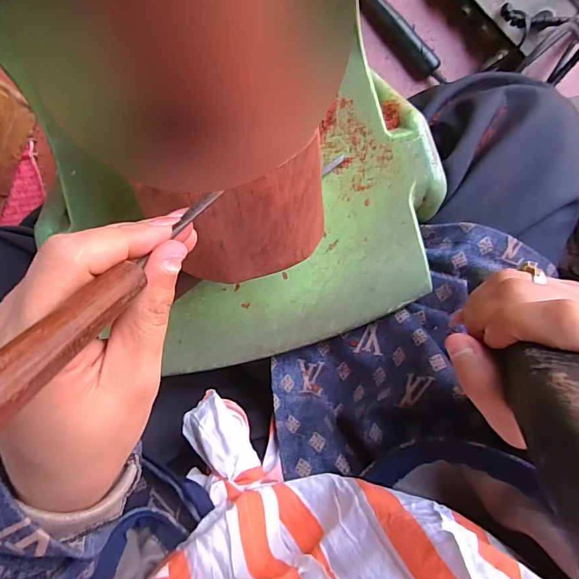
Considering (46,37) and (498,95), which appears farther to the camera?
(498,95)

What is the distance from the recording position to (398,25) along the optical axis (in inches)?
21.54

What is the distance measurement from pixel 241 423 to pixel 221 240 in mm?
157

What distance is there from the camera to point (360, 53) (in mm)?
327

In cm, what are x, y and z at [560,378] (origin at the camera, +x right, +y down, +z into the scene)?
(9.9, 3.2, 16.9)

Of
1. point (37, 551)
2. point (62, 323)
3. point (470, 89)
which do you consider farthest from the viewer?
point (470, 89)

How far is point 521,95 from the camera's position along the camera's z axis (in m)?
0.36

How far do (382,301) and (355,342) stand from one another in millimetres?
48

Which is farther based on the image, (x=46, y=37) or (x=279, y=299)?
(x=279, y=299)

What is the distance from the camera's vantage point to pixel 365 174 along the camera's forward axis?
332 millimetres

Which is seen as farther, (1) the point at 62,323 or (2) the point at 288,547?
(2) the point at 288,547

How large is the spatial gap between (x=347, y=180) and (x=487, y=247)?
124 mm

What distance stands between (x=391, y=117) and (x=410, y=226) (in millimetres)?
89

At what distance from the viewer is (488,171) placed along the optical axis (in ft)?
1.17

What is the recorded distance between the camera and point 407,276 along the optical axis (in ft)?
1.11

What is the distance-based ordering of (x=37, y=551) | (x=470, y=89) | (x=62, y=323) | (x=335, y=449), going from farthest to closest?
(x=470, y=89) > (x=335, y=449) > (x=37, y=551) > (x=62, y=323)

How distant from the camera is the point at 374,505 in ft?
0.83

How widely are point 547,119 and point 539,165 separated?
4.2 cm

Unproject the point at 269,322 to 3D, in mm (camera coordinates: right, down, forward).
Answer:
(-17, 24, 335)

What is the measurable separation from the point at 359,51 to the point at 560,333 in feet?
0.84

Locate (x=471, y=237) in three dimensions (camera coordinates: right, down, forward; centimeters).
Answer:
(14.4, -4.3, 35.5)

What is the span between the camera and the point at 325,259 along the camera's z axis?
13.20 inches

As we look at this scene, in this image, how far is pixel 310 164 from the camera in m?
0.23
